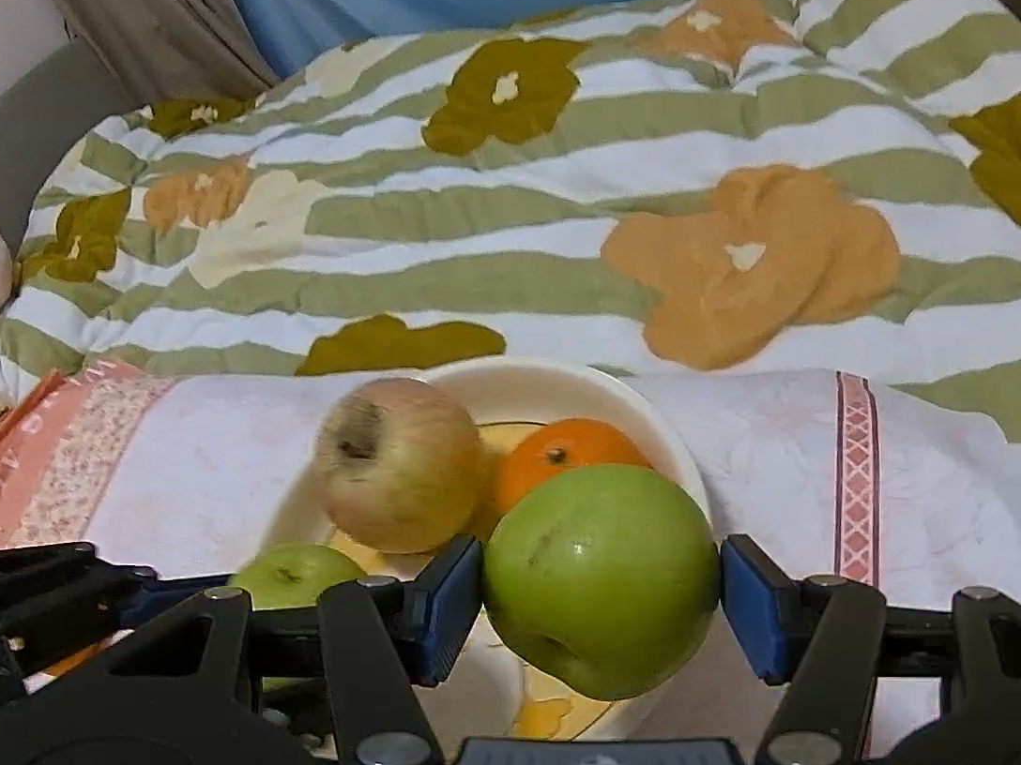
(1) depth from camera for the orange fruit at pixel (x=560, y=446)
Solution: approximately 10.0 inches
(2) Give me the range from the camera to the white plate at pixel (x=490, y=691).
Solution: approximately 9.6 inches
